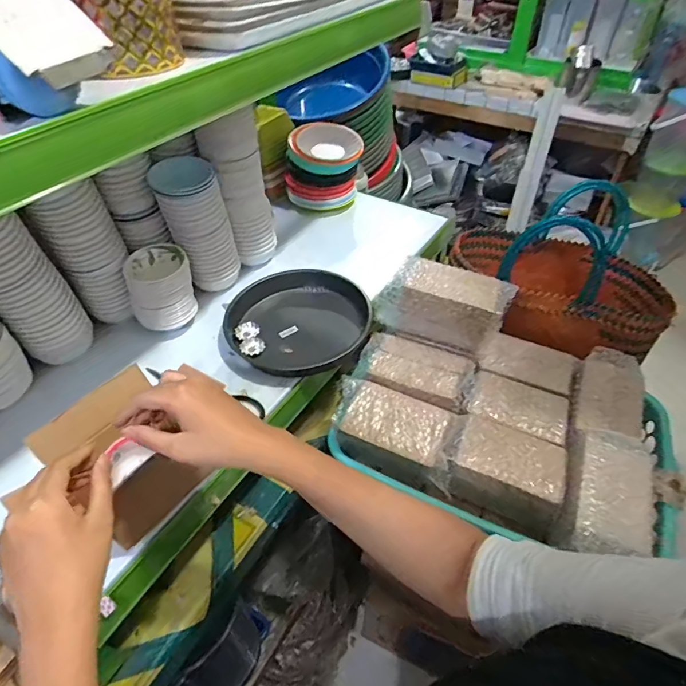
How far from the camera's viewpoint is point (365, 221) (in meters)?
0.939

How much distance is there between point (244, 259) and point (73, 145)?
15.84 inches

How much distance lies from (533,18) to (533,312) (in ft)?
5.919

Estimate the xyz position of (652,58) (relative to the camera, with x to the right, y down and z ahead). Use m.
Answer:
(1.441, -1.327, 2.125)

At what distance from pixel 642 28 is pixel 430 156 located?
3.189 ft

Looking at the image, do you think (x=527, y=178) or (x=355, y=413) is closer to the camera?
(x=355, y=413)

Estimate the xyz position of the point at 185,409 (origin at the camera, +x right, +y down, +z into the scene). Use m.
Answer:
(-0.129, 0.055, 0.375)

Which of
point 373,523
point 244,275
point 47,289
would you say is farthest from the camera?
point 244,275

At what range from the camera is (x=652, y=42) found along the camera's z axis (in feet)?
6.886

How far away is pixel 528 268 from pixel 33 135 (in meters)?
0.906

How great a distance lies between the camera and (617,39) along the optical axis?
1827 millimetres

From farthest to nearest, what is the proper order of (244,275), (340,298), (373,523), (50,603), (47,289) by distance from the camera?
(244,275) → (340,298) → (47,289) → (373,523) → (50,603)

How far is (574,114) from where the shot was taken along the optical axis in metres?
1.858

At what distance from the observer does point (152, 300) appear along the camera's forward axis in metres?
0.666

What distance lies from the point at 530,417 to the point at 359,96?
947 mm

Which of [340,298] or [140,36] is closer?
[140,36]

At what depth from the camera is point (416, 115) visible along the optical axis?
2.369 meters

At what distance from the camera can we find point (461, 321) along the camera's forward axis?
65.6 cm

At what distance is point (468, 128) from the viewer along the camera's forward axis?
2.257 metres

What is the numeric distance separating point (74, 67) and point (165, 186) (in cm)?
29.7

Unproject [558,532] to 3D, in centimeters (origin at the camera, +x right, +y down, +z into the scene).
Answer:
(25.8, 22.6, 54.5)

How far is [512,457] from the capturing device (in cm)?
58.9

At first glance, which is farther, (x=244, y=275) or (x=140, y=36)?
(x=244, y=275)
